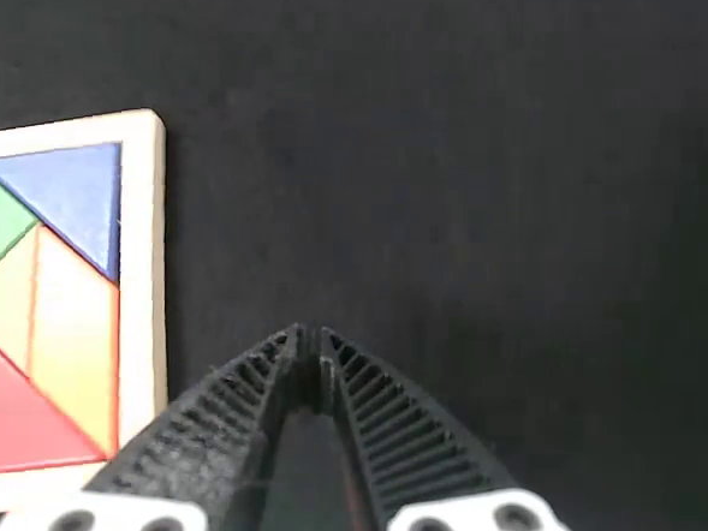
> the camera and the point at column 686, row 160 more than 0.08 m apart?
Yes.
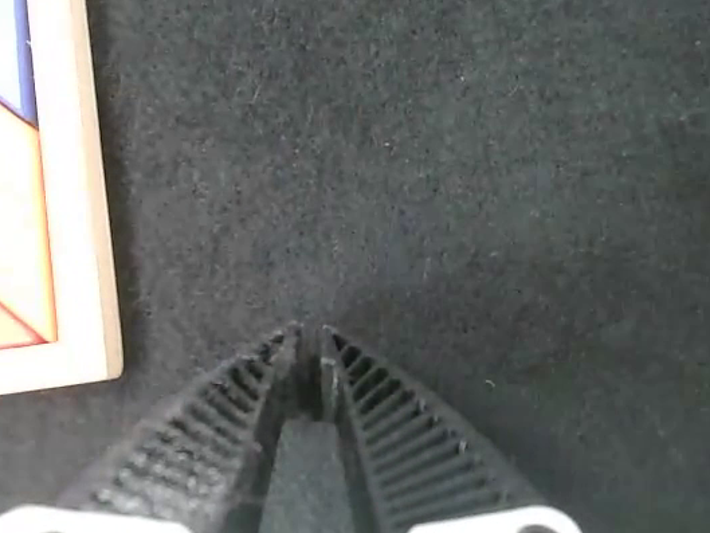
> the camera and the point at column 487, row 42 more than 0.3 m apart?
No.
